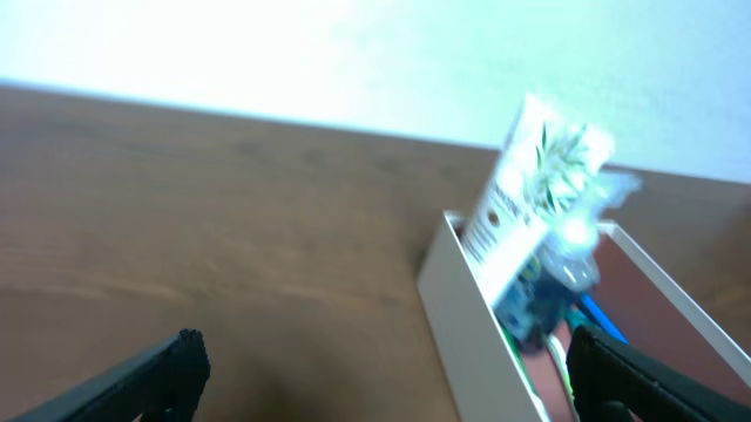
(1) In this wrist-cam shot, is the bottle at [559, 274] on the left or the right side of the fingers?
Solution: Right.
(2) What's the remaining forward stroke to the bottle at [559, 274]?
Solution: ~17.1 centimeters.
